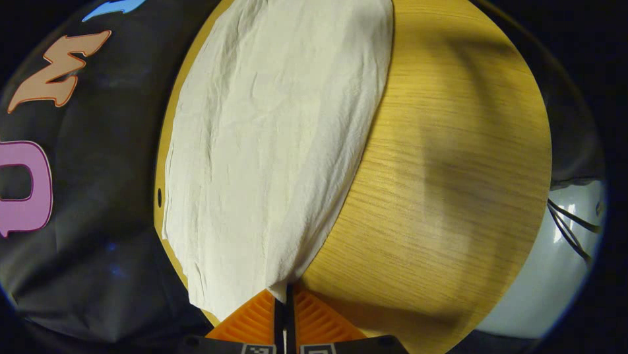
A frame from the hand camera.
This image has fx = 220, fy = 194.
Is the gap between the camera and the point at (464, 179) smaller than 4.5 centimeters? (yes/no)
no
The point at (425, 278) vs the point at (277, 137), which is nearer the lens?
the point at (425, 278)
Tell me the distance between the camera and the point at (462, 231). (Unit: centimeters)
Close to 7.2 centimeters.
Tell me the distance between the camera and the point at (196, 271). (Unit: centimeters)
Roughly 22.3 centimeters.
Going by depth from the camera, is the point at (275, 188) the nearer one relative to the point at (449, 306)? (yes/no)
no
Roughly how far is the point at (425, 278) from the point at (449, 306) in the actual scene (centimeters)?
Best guess: 2.3 centimeters.
